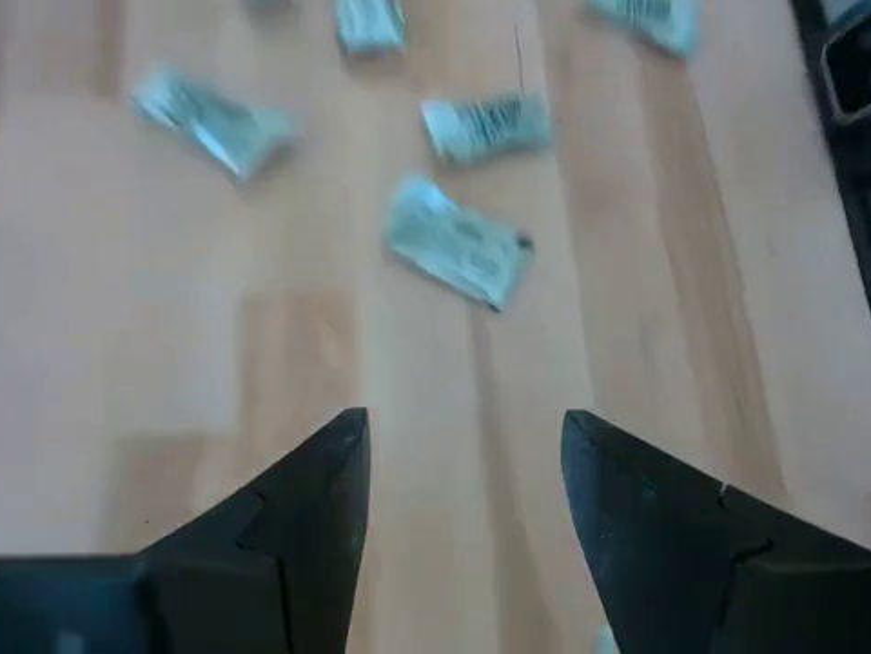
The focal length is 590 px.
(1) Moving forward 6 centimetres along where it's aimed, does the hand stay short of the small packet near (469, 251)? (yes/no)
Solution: yes
